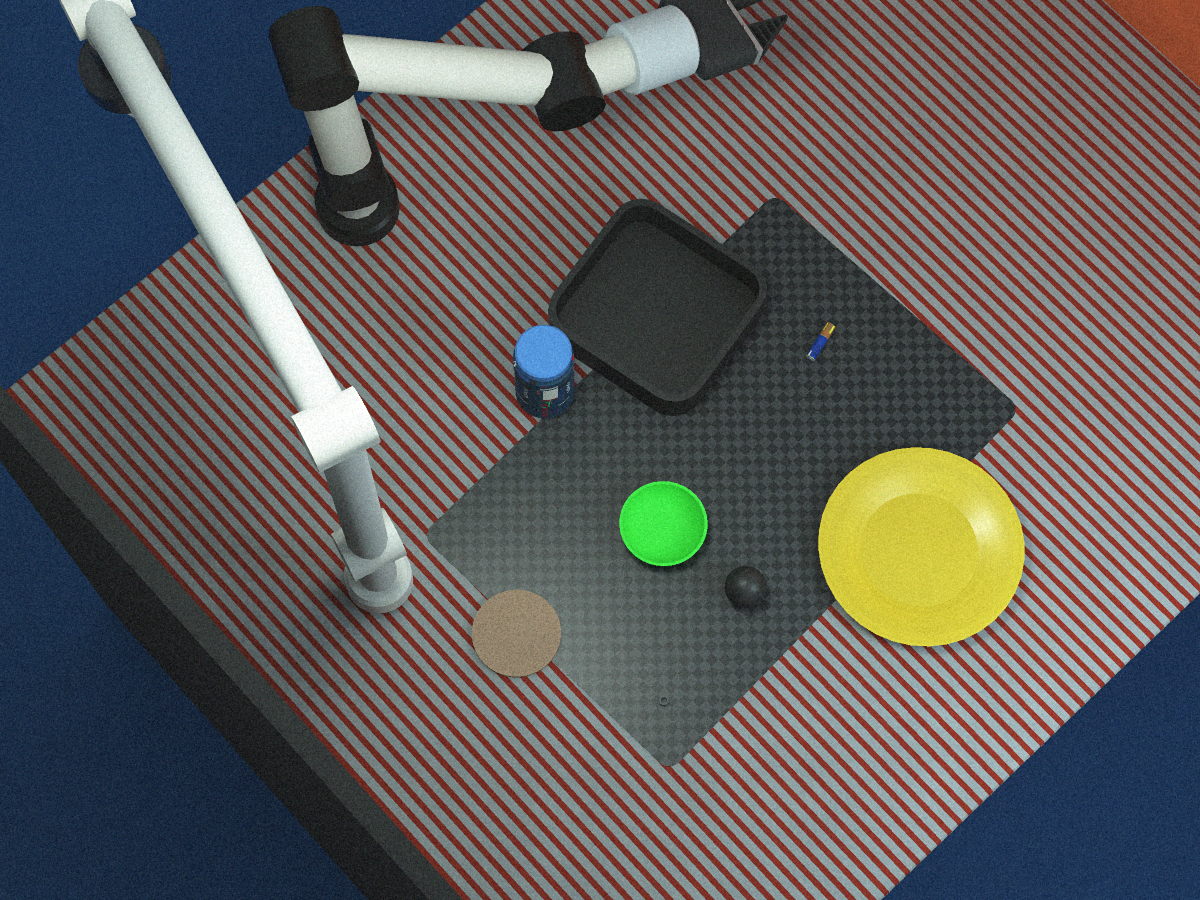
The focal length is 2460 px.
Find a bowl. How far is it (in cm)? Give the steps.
Location: (663, 523)
Edges: (633, 493), (693, 553)
Size in pixels = sqrt((693 - 633)^2 + (553 - 493)^2) = 85 px
True size ≈ 8.9 cm
Distance = focal length * true size / size in pixels = 2460 * 8.9 / 85 = 257.6 cm
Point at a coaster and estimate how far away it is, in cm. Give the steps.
Location: (516, 633)
Edges: (472, 633), (560, 633)
Size in pixels = 560 - 472 = 88 px
True size ≈ 9.0 cm
Distance = focal length * true size / size in pixels = 2460 * 9.0 / 88 = 251.6 cm
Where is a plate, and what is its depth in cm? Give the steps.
Location: (921, 546)
Edges: (818, 546), (1023, 546)
Size in pixels = 1023 - 818 = 205 px
True size ≈ 21.1 cm
Distance = focal length * true size / size in pixels = 2460 * 21.1 / 205 = 253.2 cm
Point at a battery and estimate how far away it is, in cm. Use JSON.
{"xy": [820, 341], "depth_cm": 260.0}
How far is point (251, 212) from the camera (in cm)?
265.2
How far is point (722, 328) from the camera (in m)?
2.61
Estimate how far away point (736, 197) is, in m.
2.66
